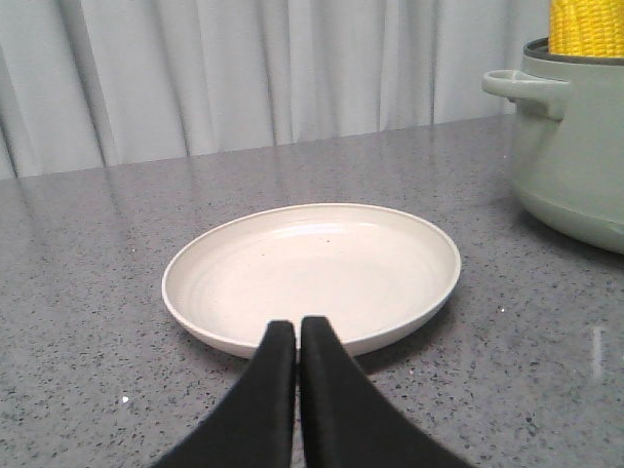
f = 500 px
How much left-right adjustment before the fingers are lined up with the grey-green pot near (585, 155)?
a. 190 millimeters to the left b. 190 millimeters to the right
b
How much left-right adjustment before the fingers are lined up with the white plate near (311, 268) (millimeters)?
17 millimeters to the right.
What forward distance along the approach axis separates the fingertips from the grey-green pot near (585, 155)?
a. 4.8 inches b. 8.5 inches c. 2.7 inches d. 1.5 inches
b
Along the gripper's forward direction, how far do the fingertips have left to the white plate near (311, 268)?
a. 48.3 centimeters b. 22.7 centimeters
b
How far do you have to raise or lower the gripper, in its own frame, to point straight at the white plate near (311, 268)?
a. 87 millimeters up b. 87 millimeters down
b
